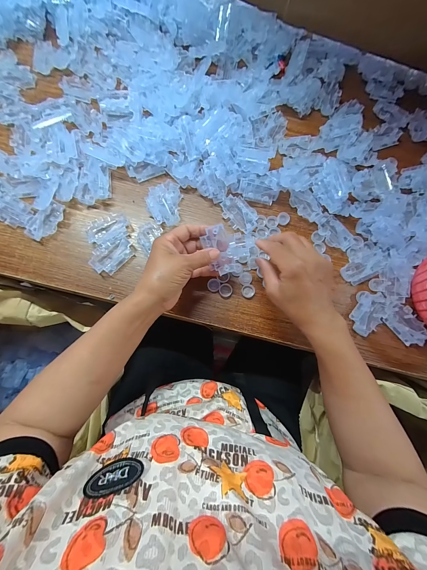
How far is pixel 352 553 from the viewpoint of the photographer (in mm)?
180

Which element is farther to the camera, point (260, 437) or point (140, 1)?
point (140, 1)

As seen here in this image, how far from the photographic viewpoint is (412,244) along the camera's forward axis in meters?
0.377

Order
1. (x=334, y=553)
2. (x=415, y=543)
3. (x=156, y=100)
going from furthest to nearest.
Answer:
(x=156, y=100)
(x=415, y=543)
(x=334, y=553)

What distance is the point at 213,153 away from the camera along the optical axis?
38.0 cm

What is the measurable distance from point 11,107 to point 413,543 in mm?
802

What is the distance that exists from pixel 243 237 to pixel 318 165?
17.9 centimetres

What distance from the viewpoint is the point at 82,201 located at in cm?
38.6

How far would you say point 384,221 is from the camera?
0.361 m

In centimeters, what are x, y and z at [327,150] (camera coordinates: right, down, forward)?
(21.2, -25.0, 43.5)

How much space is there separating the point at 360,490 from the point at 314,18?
2.510 ft

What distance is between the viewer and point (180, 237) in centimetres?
30.9

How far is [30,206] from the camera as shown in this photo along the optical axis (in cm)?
37.6

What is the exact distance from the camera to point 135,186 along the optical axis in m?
0.411

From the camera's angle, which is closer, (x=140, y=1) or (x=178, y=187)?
(x=178, y=187)

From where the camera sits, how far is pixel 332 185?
381 mm

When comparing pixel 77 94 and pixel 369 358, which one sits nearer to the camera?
pixel 369 358

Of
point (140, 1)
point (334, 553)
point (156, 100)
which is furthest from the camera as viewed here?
point (140, 1)

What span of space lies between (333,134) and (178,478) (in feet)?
1.843

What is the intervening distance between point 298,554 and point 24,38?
87.4 cm

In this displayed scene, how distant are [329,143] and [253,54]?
0.796 feet

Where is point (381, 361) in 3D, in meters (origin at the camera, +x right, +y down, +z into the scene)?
(0.253, 0.116, 0.353)

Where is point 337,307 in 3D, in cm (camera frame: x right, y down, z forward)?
(19.7, 3.6, 37.0)
